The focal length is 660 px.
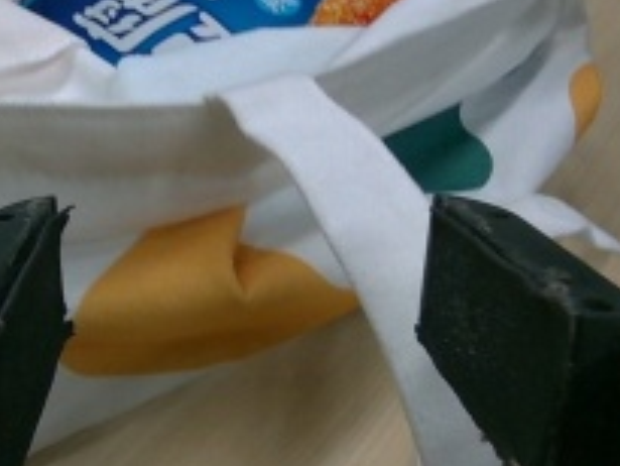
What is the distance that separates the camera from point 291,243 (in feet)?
0.613

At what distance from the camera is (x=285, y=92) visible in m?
0.146

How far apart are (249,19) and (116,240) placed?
0.364 ft

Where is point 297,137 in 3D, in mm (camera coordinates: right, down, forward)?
(-3, -20, 140)

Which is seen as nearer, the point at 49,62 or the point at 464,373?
the point at 464,373

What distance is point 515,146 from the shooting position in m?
0.257

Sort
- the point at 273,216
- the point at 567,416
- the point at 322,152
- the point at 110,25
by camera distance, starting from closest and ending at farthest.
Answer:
the point at 567,416 → the point at 322,152 → the point at 273,216 → the point at 110,25

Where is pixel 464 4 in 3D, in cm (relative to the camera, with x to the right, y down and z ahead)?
(5.6, -8.5, 25.2)

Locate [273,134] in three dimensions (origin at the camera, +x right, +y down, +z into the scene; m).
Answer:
(-0.008, -0.021, 0.138)

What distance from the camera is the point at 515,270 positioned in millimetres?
84

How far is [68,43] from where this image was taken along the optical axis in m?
0.198

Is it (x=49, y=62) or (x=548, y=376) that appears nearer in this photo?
(x=548, y=376)

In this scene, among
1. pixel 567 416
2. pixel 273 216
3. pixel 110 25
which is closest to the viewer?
pixel 567 416

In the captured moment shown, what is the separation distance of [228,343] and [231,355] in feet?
0.051

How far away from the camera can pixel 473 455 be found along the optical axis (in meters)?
0.124

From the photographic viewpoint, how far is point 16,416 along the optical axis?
75 mm

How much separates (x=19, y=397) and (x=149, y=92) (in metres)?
0.126

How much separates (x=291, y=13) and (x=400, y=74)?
0.188 ft

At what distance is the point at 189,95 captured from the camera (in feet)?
0.626

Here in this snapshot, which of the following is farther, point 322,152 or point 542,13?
point 542,13

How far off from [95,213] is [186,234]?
2.4cm

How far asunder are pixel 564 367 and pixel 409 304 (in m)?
0.053

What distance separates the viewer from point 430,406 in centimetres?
12.3
